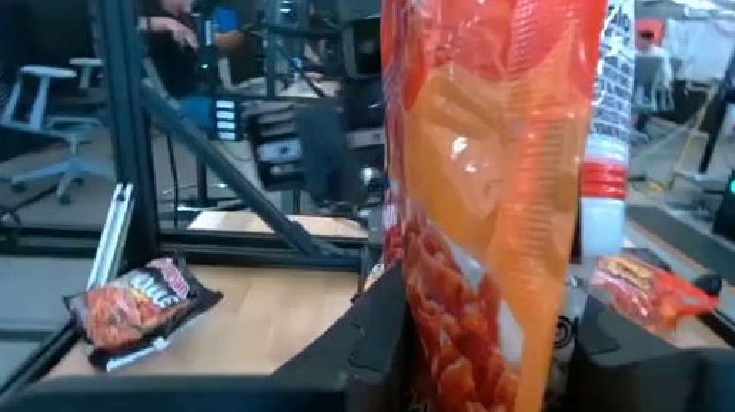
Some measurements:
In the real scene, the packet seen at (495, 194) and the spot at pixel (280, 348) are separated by 45.2 centimeters, point to point.
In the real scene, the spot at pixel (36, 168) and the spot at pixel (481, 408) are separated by 374.7 centimeters, point to point.
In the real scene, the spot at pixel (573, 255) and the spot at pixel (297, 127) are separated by 24.6 centimeters, point to point.
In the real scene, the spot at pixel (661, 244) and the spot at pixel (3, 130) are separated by 415.3 centimeters, point to point.
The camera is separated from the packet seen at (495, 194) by 6.5 centimeters.
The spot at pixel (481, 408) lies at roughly 6.7 centimeters from the camera.
